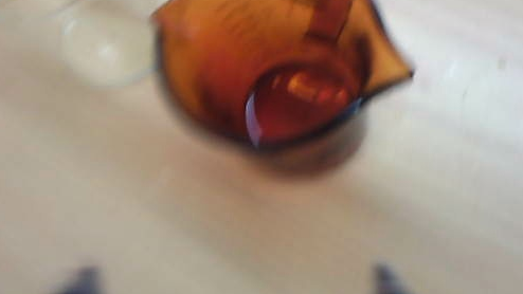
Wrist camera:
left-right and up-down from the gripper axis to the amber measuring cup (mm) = right 7, up 23
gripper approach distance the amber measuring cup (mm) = 69
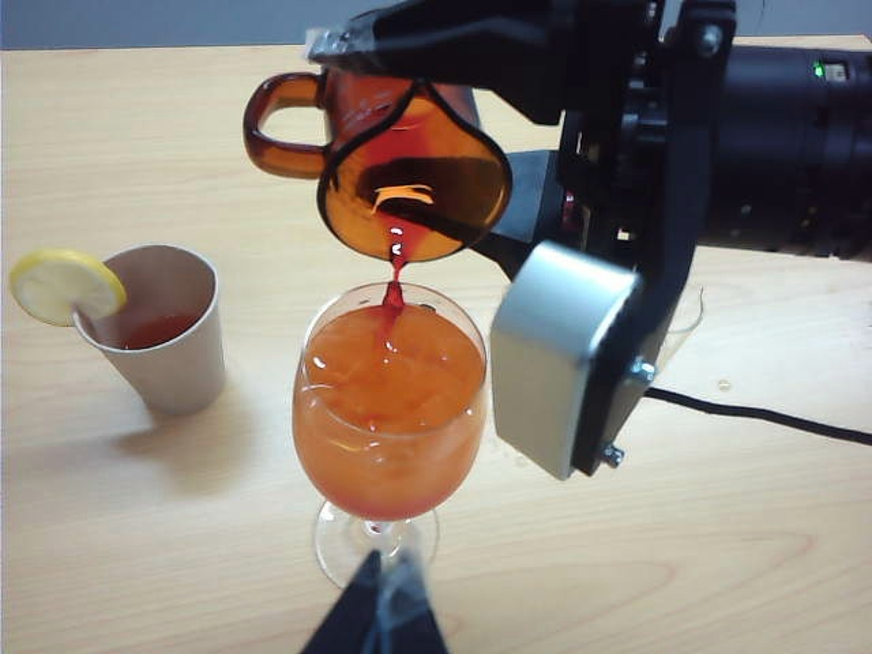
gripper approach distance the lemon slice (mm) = 228
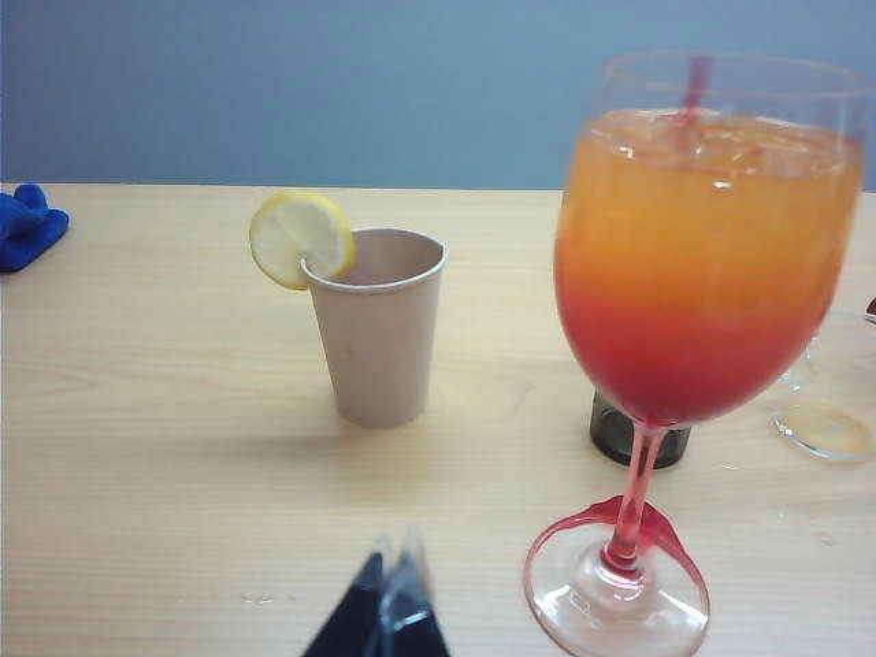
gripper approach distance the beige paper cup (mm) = 201
